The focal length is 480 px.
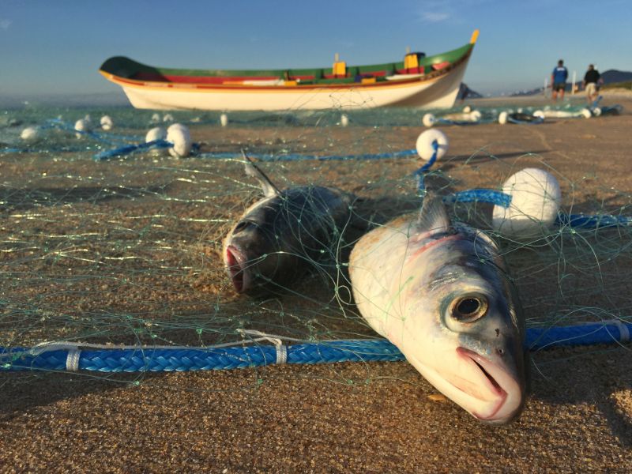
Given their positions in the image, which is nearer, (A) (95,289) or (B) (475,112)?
(A) (95,289)

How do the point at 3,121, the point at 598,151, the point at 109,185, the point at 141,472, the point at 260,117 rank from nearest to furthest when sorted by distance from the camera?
the point at 141,472 → the point at 109,185 → the point at 598,151 → the point at 3,121 → the point at 260,117

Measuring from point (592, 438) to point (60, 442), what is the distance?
6.39 ft

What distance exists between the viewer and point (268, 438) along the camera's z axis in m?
1.81

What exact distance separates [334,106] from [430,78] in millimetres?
19950

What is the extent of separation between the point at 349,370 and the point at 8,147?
860 centimetres

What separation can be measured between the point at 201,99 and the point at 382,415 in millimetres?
24904

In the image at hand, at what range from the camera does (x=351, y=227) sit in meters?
3.85

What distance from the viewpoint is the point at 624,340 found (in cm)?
242

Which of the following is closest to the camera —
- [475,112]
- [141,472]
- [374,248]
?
[141,472]

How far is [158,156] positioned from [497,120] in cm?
1049

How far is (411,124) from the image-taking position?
14.0m

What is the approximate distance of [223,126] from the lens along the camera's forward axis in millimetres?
14516

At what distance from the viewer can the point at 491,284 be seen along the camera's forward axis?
1807mm

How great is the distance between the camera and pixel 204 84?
2628 cm

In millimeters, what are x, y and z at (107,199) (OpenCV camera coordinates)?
(-2220, -399, 5152)

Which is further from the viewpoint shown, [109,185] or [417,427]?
[109,185]

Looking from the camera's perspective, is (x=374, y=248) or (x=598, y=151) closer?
(x=374, y=248)

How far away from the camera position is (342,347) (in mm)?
2266

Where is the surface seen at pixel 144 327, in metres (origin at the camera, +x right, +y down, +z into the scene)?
(-0.89, 0.47, 2.52)

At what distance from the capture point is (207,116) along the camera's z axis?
1855 centimetres

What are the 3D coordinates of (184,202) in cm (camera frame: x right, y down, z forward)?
(-134, -35, 495)

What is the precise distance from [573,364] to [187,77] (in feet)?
97.1
